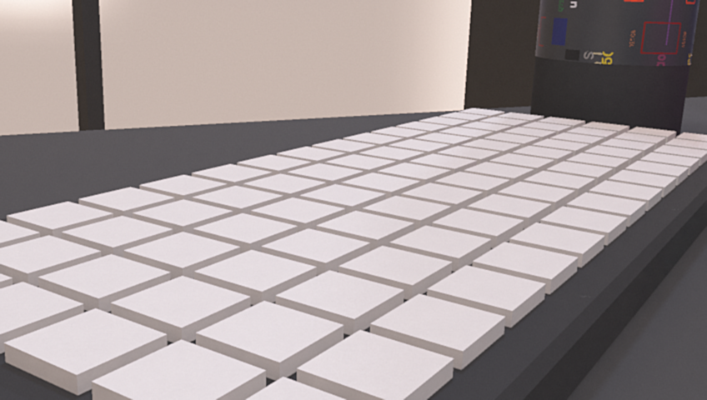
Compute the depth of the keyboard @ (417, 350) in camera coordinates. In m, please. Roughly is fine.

0.11

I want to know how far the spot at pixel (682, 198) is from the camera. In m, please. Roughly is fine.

0.22

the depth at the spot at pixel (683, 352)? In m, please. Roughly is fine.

0.16

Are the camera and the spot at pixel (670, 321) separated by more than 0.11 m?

yes

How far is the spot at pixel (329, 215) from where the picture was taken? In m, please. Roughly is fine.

0.18

